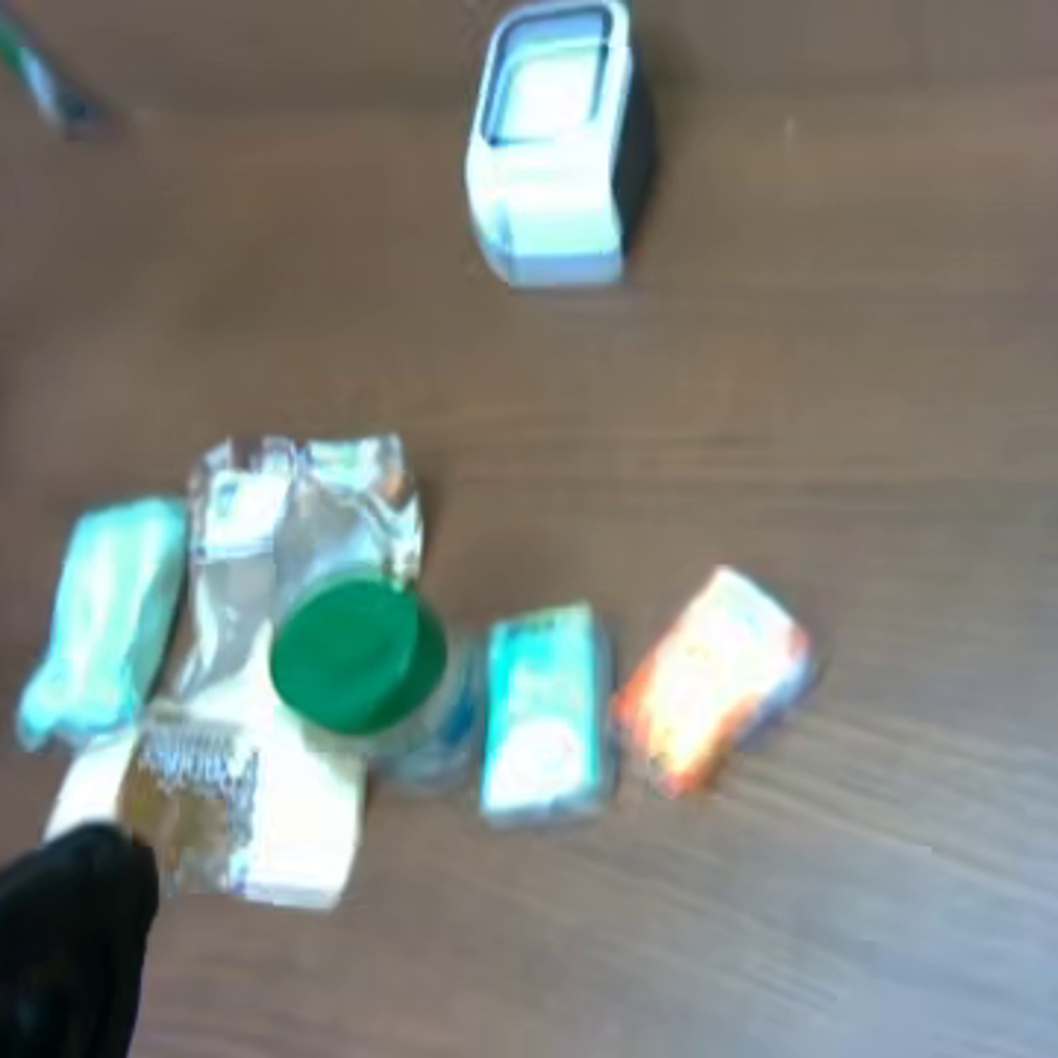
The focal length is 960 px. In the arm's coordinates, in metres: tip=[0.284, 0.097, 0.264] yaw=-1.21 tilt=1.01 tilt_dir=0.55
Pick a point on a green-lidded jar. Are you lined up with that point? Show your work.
Green-lidded jar: at (371, 665)
Where the gripper would land if it went straight down: (871, 1042)
Gap right in the picture: about -0.162 m
Gap up in the picture: about 0.121 m
Picture right, in the arm's axes = (cos(yaw), sin(yaw)) = (cos(-1.21), sin(-1.21)) = (0.353, -0.936)
Picture up, in the arm's axes = (-sin(yaw), cos(yaw)) = (0.936, 0.353)
Move = gap right * picture right + gap up * picture up = -0.162 * (0.353, -0.936) + 0.121 * (0.936, 0.353) = (0.056, 0.194) m
Target = tip + move = (0.284, 0.097) + (0.056, 0.194) = (0.340, 0.291) m
Length of the move = sqrt(0.056^2 + 0.194^2) = 0.202 m
Lined up (within 0.02 m)? 0.202 >= 0.02, so no
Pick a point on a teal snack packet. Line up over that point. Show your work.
Teal snack packet: at (548, 648)
Where the gripper would land if it went straight down: (871, 1042)
Gap right in the picture: about -0.114 m
Gap up in the picture: about 0.146 m
Picture right, in the arm's axes = (cos(yaw), sin(yaw)) = (cos(-1.21), sin(-1.21)) = (0.353, -0.936)
Picture up, in the arm's axes = (-sin(yaw), cos(yaw)) = (0.936, 0.353)
Move = gap right * picture right + gap up * picture up = -0.114 * (0.353, -0.936) + 0.146 * (0.936, 0.353) = (0.096, 0.158) m
Target = tip + move = (0.284, 0.097) + (0.096, 0.158) = (0.380, 0.255) m
Length of the move = sqrt(0.096^2 + 0.158^2) = 0.185 m
Already lined up (within 0.02 m)? 0.185 >= 0.02, so no
